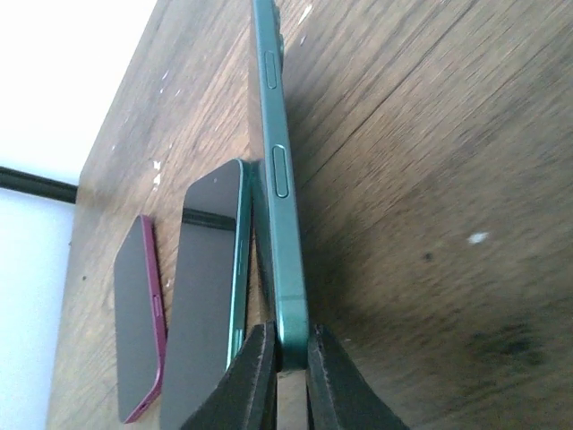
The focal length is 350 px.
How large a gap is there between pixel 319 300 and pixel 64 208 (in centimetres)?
76.1

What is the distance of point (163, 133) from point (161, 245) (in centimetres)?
12.4

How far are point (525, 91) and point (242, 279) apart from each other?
0.13m

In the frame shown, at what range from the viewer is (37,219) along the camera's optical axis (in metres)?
0.67

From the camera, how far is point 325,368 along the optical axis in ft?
0.22

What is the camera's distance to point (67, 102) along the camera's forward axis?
61.1cm

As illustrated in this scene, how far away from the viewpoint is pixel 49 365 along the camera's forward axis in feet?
1.74

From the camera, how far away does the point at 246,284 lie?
168 mm

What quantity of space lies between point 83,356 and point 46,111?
0.47 meters

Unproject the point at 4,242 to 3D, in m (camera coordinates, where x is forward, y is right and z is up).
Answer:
(0.607, -0.499, -0.042)

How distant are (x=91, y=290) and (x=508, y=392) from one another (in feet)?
1.44

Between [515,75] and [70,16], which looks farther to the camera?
[70,16]

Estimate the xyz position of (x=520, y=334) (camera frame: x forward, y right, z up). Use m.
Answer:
(0.083, 0.055, -0.028)

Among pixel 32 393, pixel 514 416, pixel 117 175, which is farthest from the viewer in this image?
pixel 32 393

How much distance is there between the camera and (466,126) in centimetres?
10.5

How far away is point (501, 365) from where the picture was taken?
8.5 centimetres

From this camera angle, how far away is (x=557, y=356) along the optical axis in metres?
0.08

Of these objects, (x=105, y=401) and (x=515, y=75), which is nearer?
(x=515, y=75)

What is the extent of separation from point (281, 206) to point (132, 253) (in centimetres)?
23.5

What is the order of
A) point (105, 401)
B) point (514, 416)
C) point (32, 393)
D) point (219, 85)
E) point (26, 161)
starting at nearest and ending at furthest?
point (514, 416) → point (219, 85) → point (105, 401) → point (32, 393) → point (26, 161)

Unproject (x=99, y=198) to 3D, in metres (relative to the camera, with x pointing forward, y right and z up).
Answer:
(0.497, -0.272, 0.028)

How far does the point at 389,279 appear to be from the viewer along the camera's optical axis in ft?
0.37

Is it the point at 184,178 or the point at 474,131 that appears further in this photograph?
the point at 184,178
